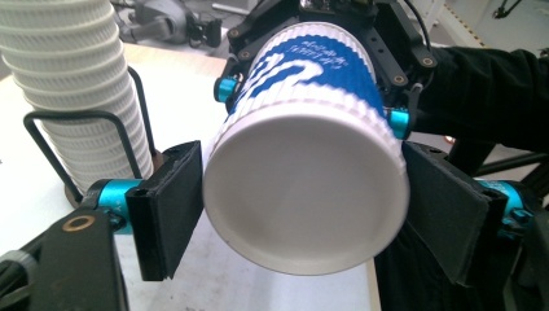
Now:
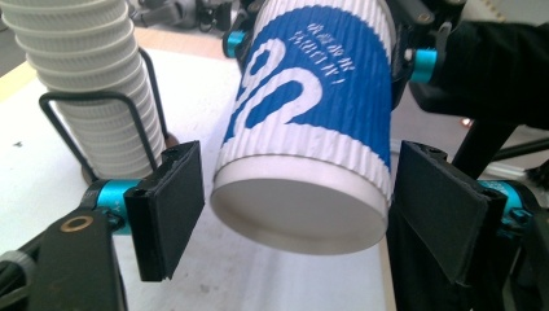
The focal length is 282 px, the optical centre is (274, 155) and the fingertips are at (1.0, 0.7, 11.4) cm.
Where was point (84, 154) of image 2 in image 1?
[68, 173]
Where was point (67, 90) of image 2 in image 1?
[54, 109]
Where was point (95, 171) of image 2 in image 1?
[79, 190]
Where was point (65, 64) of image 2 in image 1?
[52, 83]
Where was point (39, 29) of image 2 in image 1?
[27, 49]
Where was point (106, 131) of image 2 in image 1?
[92, 150]
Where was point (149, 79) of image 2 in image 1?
[138, 98]
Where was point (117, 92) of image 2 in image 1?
[105, 111]
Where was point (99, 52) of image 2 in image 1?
[87, 72]
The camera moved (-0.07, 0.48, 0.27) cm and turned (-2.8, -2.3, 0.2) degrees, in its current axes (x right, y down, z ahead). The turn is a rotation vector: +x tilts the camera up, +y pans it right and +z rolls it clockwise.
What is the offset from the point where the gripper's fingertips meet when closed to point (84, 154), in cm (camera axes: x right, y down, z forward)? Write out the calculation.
In image 1: (68, 173)
Lens distortion: small
With the camera's turn undone = (68, 173) rotated by (2.8, 2.3, -0.2) degrees = (85, 160)
Parallax in y = 160 - 154 = 6 px, too small to triangulate
Estimated depth: about 27.5 cm
Right of the camera: about -18.7 cm
Down from the camera: about 0.0 cm
Offset = (right, down, depth) - fingertips = (-18.7, 0.0, 27.5) - (1.0, 0.7, 11.4) = (-19.7, -0.7, 16.1) cm
Between the fingers? no
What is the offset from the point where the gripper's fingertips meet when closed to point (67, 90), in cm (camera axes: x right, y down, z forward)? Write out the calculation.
In image 1: (54, 109)
Lens distortion: small
With the camera's turn undone = (54, 109) rotated by (2.8, 2.3, -0.2) degrees = (70, 97)
Parallax in y = 97 - 90 = 7 px, too small to triangulate
Estimated depth: about 21.3 cm
Right of the camera: about -15.8 cm
Down from the camera: about -5.0 cm
Offset = (right, down, depth) - fingertips = (-15.8, -5.0, 21.3) - (1.0, 0.7, 11.4) = (-16.8, -5.7, 9.9) cm
Between the fingers? no
